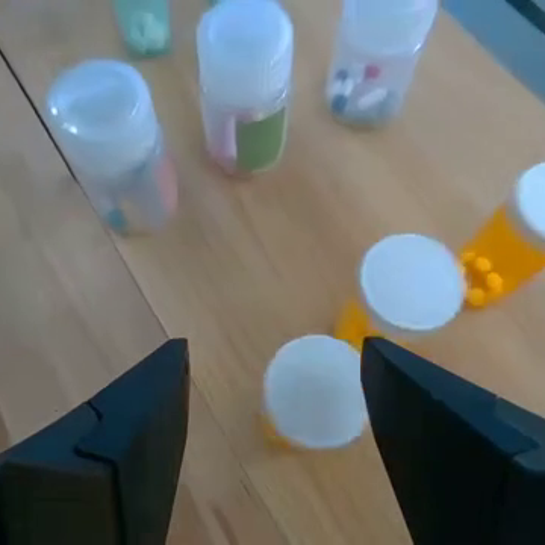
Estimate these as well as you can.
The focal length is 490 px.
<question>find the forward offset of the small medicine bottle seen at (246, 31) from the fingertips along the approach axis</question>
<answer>around 8 centimeters</answer>
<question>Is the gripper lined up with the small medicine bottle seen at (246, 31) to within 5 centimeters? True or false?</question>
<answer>false</answer>
